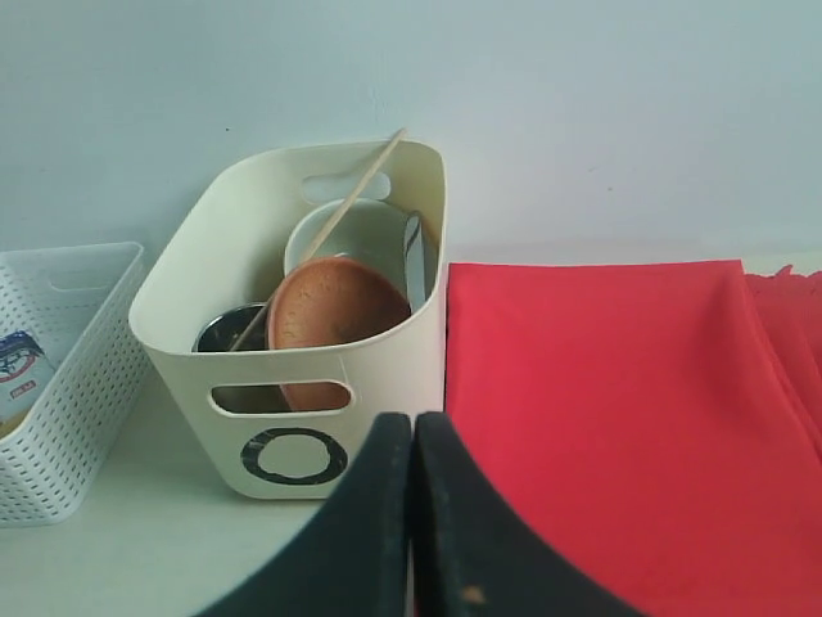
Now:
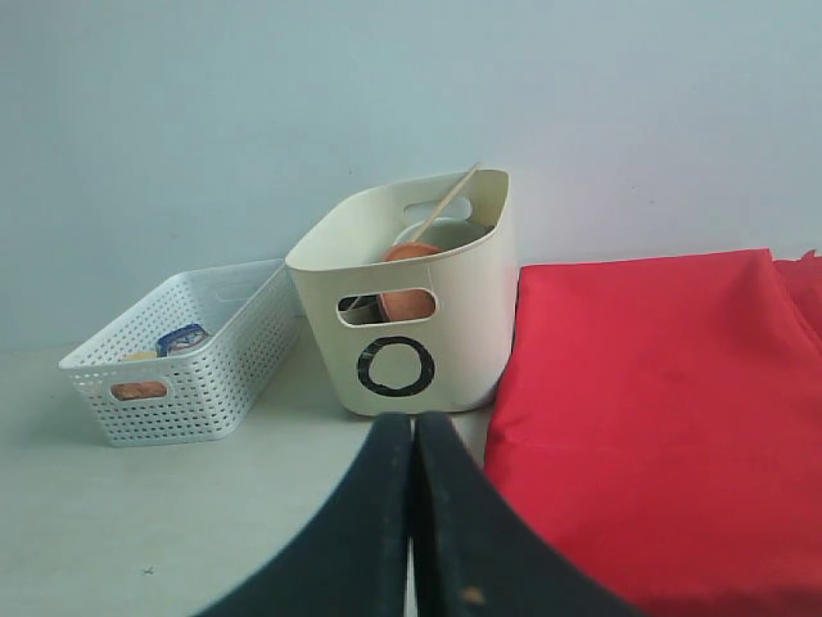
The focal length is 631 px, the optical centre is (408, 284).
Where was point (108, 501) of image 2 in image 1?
out of view
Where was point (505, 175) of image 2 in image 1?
[437, 157]
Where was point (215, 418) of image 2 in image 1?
[47, 503]
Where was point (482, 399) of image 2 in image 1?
hidden
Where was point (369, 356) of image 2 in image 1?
[257, 446]
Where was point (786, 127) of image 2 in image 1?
[783, 112]
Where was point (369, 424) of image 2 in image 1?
[260, 508]
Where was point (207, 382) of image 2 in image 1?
[29, 468]
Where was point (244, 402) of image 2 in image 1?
[90, 465]
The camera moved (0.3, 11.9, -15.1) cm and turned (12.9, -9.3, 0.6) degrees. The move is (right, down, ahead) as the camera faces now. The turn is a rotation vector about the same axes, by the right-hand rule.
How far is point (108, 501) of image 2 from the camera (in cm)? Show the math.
Same point in image 1: out of view, so can't triangulate
Depth ≈ 51.4 cm
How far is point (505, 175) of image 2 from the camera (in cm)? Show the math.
Same point in image 1: (437, 157)
Lens distortion: small
Corrected for the turn = (437, 157) rotated by (-12.9, 9.3, -0.6) degrees = (540, 299)
Parallax in y = 299 - 175 = 124 px
Pixels from centre = 299 - 284 = 15 px
Depth = (focal length × move down - pixels from centre × move ahead) / parallax = (631 × 11.9 - 15 × (-15.1)) / 124 = (7508.9 - (-226.5)) / 124 = 7735.4 / 124 = 62.4 cm
